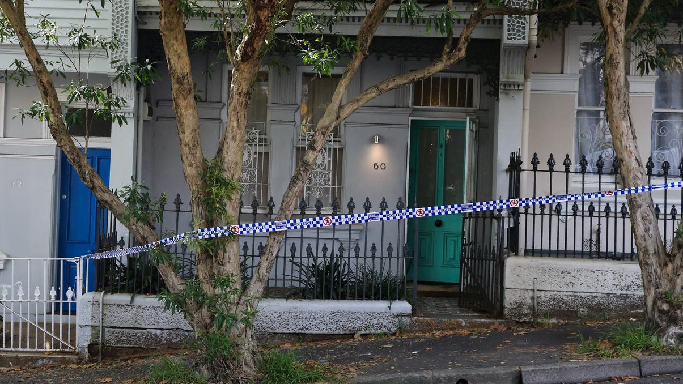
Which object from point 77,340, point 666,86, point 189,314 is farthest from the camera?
point 666,86

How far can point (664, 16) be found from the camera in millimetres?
8952

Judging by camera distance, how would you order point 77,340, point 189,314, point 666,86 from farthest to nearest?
1. point 666,86
2. point 77,340
3. point 189,314

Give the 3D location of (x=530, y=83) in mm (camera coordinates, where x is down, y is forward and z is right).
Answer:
(-1442, 9217, 2508)

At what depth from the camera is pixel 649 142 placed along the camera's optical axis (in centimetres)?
941

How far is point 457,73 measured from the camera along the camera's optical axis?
10.1 metres

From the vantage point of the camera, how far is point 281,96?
33.0ft

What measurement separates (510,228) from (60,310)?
5228 mm

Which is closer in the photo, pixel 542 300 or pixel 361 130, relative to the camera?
pixel 542 300

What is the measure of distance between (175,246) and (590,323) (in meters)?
4.66

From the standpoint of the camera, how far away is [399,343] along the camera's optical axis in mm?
7414

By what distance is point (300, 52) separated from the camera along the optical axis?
650 cm

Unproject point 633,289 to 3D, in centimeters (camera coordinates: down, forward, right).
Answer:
(110, 783, 330)

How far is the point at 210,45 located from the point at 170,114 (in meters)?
1.26

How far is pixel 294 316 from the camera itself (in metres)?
7.79

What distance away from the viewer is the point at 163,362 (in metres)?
6.34

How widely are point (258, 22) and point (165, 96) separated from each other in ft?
15.7

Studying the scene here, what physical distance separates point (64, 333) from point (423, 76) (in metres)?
5.42

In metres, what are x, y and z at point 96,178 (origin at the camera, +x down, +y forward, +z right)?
(-0.12, 6.15, -2.18)

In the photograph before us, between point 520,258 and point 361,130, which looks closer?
point 520,258

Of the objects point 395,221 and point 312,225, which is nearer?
point 312,225

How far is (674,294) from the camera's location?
20.8 ft

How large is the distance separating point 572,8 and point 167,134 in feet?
18.9
